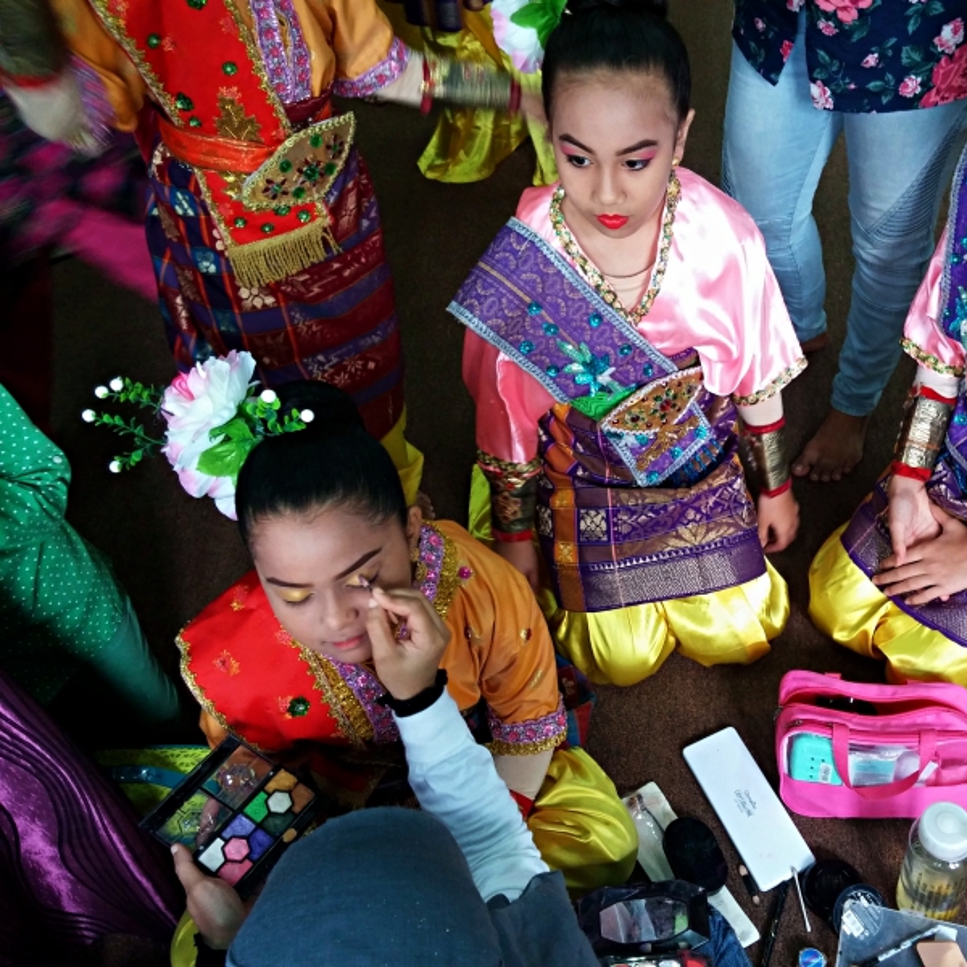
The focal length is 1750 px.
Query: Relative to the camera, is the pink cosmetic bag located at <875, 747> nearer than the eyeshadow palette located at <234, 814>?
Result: No.
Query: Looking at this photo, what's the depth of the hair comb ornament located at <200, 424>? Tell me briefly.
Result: It's roughly 1.48 m from the lens.
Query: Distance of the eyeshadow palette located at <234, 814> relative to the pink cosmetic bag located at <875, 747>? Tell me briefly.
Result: 0.69 m or so.
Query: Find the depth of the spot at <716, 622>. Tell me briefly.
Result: Close to 1.99 m.
